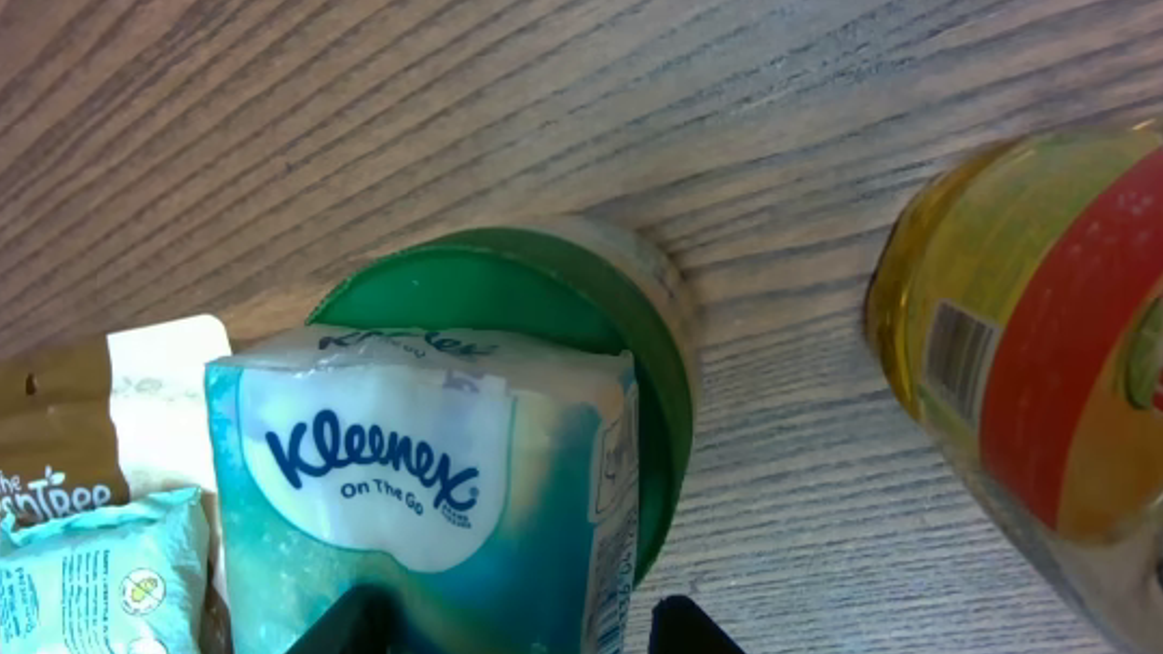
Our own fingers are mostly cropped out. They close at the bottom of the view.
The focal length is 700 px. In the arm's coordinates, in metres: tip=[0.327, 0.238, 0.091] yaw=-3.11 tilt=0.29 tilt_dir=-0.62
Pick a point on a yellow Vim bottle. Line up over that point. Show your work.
Yellow Vim bottle: pixel (1054, 331)
Going straight down, the gripper lands at: (538, 629)
Gap right in the picture ≈ 0.058 m
Gap up in the picture ≈ 0.042 m
Picture right, in the arm's axes = (cos(yaw), sin(yaw)) = (cos(-3.11), sin(-3.11)) = (-1.000, -0.032)
Picture up, in the arm's axes = (-sin(yaw), cos(yaw)) = (0.032, -1.000)
Move = gap right × picture right + gap up × picture up = 0.058 × (-1.000, -0.032) + 0.042 × (0.032, -1.000) = (-0.057, -0.044) m
Goal = tip + move = (0.327, 0.238) + (-0.057, -0.044) = (0.270, 0.194) m
Length of the move = √((-0.057)² + (-0.044)²) = 0.072 m
Already lined up (within 0.02 m)? 0.072 ≥ 0.02, so no
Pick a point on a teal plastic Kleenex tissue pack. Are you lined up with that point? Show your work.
Teal plastic Kleenex tissue pack: pixel (430, 473)
Going straight down, the gripper lands at: (538, 629)
Gap right in the picture ≈ -0.011 m
Gap up in the picture ≈ 0.025 m
Picture right, in the arm's axes = (cos(yaw), sin(yaw)) = (cos(-3.11), sin(-3.11)) = (-1.000, -0.032)
Picture up, in the arm's axes = (-sin(yaw), cos(yaw)) = (0.032, -1.000)
Move = gap right × picture right + gap up × picture up = -0.011 × (-1.000, -0.032) + 0.025 × (0.032, -1.000) = (0.012, -0.025) m
Goal = tip + move = (0.327, 0.238) + (0.012, -0.025) = (0.339, 0.213) m
Length of the move = √(0.012² + (-0.025)²) = 0.028 m
Lined up (within 0.02 m)? 0.028 ≥ 0.02, so no
